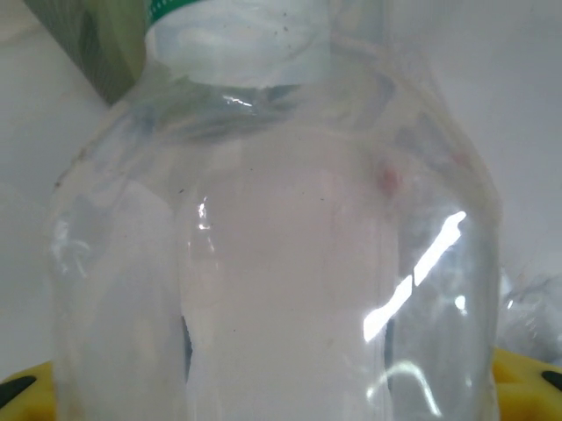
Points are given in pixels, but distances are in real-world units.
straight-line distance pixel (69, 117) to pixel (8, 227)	4.2 inches
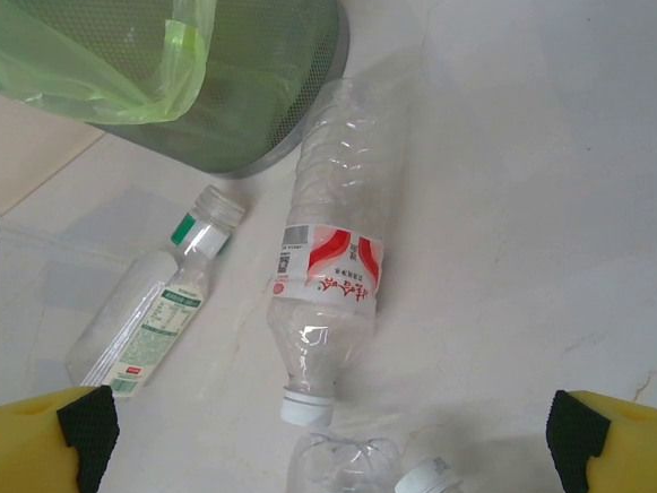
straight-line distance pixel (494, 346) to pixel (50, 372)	20.4 inches
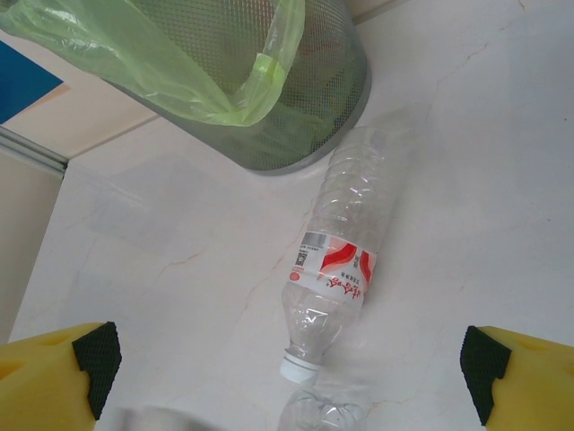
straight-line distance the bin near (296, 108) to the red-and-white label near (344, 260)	6.0 inches
